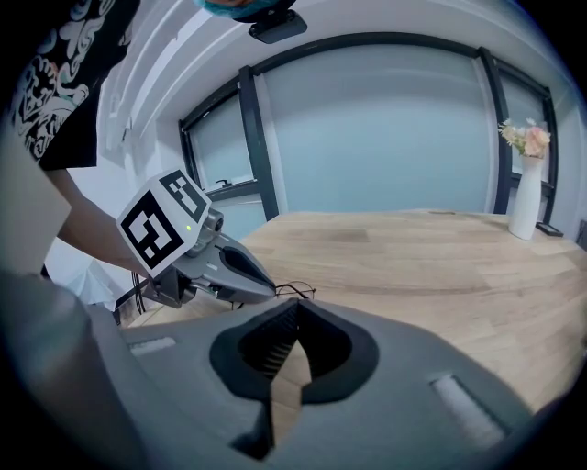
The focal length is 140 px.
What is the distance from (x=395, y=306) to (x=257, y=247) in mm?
342

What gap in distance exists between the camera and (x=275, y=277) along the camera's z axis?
25.1 cm

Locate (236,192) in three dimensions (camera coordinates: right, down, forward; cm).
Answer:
(-52.3, -36.3, 118.8)

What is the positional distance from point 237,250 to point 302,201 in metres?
0.920

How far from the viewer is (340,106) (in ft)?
2.230

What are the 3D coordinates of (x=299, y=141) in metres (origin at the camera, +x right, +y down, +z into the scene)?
(0.042, -0.634, 0.874)

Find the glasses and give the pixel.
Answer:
(292,292)

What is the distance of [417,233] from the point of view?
11.63 inches

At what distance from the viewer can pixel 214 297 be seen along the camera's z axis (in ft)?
0.723

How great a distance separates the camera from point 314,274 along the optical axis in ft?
0.800

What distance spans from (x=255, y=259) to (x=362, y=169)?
90.3 centimetres

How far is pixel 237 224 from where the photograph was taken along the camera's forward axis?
1413 millimetres

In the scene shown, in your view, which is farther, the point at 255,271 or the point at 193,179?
the point at 193,179

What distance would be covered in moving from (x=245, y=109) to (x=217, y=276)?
3.859 ft

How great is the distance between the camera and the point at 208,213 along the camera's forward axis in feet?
0.469

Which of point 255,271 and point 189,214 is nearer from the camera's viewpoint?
point 189,214

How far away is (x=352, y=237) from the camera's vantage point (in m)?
0.344

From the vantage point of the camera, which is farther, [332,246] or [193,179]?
[193,179]
